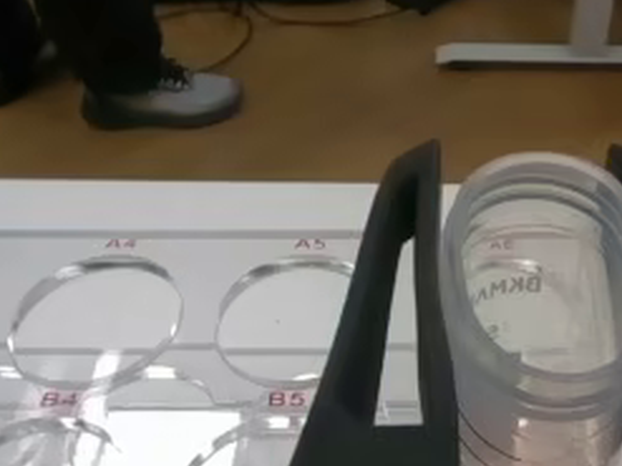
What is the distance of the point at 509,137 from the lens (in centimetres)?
140.9

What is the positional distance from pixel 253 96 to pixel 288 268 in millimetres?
1400

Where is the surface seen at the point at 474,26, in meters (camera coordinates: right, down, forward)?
(0.348, -0.439, 1.685)

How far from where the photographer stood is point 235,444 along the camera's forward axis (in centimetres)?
19.4

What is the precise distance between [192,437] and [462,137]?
4.190 ft

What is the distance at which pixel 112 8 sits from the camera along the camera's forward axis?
132.7cm

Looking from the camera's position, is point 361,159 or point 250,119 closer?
point 361,159

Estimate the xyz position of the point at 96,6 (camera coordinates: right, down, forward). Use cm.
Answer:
(-32.0, -34.9, 131.3)

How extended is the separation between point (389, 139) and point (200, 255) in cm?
126.5

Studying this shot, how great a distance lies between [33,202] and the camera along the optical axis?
0.929 ft

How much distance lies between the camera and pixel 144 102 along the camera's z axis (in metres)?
1.47

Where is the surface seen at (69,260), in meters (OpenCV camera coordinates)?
(-0.049, 0.006, 0.180)

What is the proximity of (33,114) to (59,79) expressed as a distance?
0.364 ft

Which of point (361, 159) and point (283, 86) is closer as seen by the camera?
point (361, 159)

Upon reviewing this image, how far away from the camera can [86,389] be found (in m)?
0.21

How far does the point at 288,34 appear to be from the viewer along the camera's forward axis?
1.71 metres

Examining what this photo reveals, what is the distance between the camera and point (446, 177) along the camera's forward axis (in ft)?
4.40

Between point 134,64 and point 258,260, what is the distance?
4.230 ft

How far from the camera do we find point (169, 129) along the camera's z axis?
1.51 metres

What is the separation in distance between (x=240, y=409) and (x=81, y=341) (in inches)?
2.22
